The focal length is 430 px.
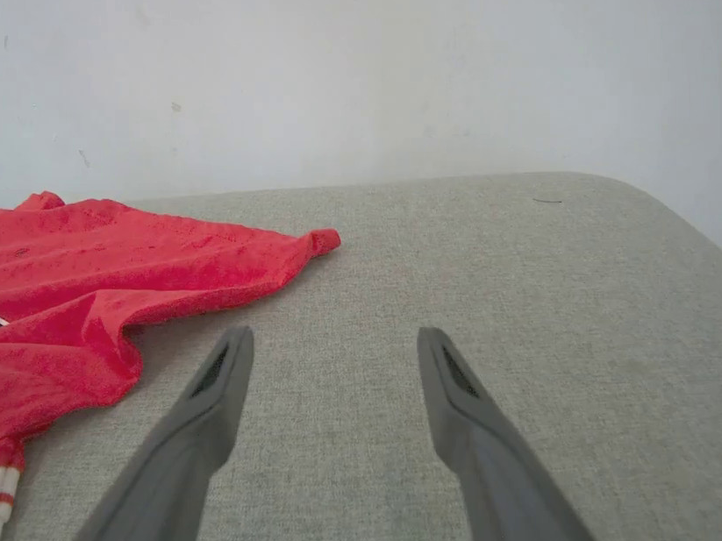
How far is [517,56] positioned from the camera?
44.9cm

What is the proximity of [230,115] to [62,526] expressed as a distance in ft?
1.376

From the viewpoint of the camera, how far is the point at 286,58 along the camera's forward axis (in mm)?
438

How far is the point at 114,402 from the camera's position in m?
0.183

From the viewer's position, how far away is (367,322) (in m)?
0.227

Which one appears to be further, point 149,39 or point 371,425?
point 149,39

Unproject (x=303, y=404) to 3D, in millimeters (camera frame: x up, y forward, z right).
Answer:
(-58, 185, -25)

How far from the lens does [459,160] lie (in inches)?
20.33

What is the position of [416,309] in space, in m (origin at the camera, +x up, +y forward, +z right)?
(-0.022, 0.237, 0.029)

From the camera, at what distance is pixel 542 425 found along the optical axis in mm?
180

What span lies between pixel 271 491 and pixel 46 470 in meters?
0.091

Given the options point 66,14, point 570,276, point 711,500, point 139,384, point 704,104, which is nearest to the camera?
point 711,500

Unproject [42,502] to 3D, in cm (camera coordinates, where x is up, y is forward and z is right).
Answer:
(-8.7, 15.0, -11.9)

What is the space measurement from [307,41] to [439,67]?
0.445 feet

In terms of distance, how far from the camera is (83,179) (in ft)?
1.657

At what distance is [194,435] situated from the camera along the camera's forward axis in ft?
0.244

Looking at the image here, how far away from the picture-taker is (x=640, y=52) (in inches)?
17.74

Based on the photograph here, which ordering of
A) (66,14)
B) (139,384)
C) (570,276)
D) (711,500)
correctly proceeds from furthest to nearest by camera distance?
(66,14) → (570,276) → (139,384) → (711,500)

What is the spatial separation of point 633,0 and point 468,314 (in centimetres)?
39.2

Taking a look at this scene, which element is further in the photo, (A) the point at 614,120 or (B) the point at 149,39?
(A) the point at 614,120

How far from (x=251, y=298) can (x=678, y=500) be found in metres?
0.204

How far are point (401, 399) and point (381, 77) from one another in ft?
1.211

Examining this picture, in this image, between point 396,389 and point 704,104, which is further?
point 704,104
